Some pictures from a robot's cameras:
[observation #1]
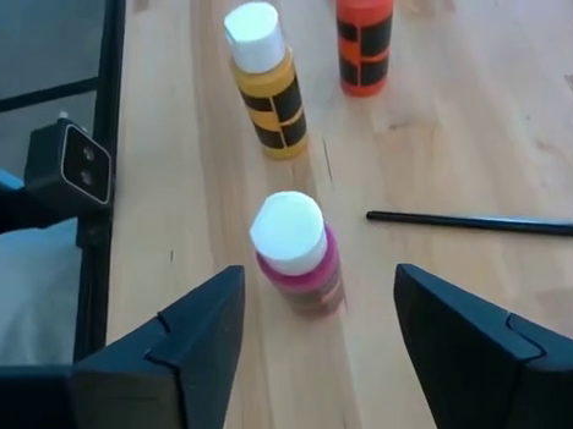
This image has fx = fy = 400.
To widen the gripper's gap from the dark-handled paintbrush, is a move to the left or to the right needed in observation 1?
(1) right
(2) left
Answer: (2)
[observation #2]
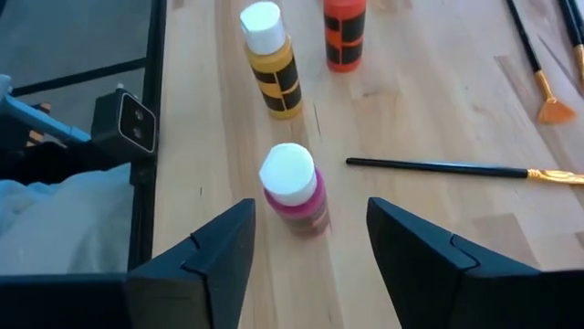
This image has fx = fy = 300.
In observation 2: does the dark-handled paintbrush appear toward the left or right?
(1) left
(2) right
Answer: (2)
